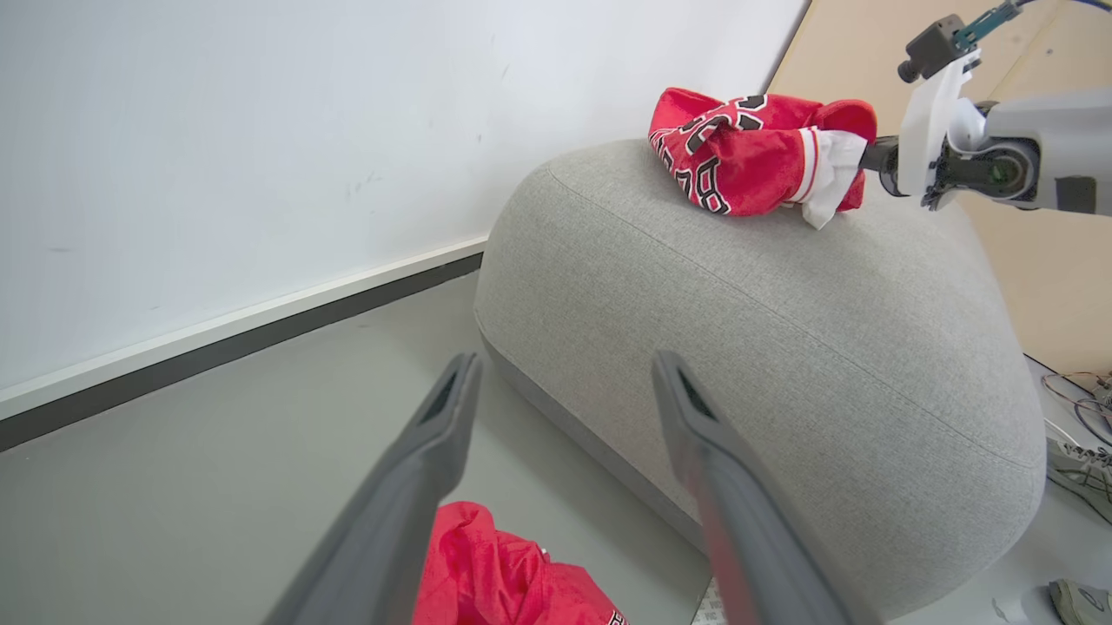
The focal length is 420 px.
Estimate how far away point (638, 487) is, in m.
0.485
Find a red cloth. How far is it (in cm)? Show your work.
Pixel: (739, 146)
Opposite edges: (757, 214), (765, 96)
Size in pixels = √((765 - 757)² + (214 - 96)²) = 118 px
Real size ≈ 10.4 cm
Depth = focal length × real size / size in pixels = 420 × 10.4 / 118 = 37.0 cm
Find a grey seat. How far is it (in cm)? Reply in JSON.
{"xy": [836, 326], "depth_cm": 33.8}
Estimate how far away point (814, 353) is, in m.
0.333
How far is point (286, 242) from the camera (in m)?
0.505
